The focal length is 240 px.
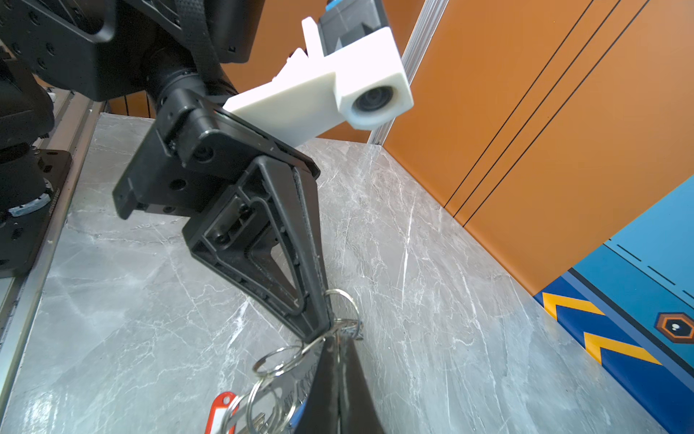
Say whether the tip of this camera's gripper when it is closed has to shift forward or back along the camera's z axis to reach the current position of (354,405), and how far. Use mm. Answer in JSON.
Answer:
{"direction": "back", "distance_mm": 32}

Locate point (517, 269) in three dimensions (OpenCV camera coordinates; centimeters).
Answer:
(40.8, 12.9, 55.4)

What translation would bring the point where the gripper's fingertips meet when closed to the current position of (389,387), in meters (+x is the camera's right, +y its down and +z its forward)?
(0.058, 0.136, 0.177)

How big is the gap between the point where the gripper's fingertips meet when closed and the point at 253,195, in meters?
0.07

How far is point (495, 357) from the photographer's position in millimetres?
352

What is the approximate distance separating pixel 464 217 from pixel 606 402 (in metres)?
0.39

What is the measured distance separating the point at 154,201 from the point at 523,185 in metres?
0.65

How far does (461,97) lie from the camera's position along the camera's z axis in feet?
2.11

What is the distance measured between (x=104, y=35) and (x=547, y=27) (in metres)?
0.70

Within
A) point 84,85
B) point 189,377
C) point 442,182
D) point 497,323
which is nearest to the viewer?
point 84,85

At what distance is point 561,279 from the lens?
1.609ft

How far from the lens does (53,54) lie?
0.13 metres

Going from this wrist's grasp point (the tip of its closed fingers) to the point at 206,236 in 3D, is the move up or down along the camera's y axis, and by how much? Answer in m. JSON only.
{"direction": "up", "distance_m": 0.037}

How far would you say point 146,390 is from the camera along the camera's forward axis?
204mm

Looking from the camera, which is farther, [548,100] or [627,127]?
[548,100]

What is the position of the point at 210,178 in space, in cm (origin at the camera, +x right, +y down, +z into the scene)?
(-6.6, -1.5, 12.5)

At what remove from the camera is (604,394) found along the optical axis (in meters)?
0.37

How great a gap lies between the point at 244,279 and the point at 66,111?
53.6 centimetres

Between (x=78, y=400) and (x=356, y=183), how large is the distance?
507 mm

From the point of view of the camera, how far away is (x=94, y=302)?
0.24m

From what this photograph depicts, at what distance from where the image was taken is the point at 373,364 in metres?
0.28

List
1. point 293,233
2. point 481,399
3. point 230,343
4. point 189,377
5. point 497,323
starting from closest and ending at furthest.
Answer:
1. point 293,233
2. point 189,377
3. point 230,343
4. point 481,399
5. point 497,323

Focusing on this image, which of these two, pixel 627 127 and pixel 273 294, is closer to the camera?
pixel 273 294

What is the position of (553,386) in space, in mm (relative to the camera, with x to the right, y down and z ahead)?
(311, 239, 350)

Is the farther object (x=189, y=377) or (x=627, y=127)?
(x=627, y=127)

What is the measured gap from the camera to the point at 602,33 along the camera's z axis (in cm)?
42.7

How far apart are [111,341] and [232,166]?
22.9cm
